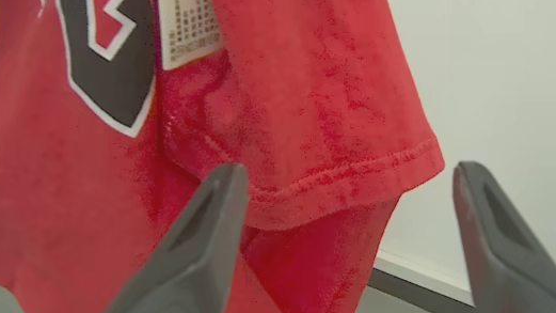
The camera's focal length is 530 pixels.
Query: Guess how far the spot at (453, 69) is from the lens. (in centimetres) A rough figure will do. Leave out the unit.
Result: 57
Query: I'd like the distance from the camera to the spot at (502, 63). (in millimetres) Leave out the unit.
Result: 530
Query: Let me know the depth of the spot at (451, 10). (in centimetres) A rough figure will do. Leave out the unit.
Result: 54
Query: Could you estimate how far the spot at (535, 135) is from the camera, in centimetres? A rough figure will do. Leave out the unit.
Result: 54
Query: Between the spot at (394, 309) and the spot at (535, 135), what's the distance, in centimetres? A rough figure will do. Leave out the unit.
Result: 34
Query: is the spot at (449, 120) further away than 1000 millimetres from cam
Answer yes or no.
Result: no
